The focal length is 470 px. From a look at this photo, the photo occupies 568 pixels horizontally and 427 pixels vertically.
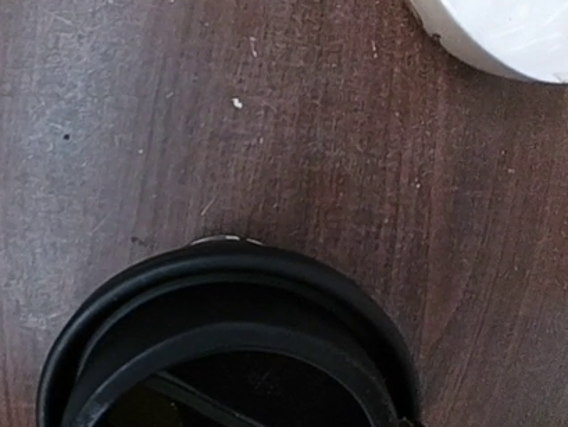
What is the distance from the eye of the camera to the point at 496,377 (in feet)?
0.796

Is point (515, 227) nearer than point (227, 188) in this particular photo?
No

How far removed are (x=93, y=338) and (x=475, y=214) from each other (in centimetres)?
19.4

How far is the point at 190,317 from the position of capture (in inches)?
3.33

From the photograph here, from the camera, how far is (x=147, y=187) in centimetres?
20.3

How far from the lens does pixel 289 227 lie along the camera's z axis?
0.214 meters

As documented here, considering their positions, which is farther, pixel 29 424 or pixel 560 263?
pixel 560 263

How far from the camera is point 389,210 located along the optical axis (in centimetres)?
22.0

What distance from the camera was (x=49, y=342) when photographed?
20.5 cm

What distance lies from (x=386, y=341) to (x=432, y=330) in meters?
0.144

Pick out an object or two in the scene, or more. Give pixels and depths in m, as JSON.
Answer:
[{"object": "black lid", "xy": [227, 408], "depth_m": 0.087}]

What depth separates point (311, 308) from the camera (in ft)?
0.313

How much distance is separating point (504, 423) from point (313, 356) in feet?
0.767

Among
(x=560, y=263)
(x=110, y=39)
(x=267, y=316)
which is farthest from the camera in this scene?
(x=560, y=263)

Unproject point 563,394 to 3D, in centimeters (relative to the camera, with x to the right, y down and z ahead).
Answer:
(18.2, 11.5, 25.4)

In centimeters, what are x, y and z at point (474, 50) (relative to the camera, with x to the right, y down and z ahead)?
(7.2, -6.0, 16.0)

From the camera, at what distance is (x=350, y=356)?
8.6 centimetres

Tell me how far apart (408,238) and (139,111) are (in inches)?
5.46
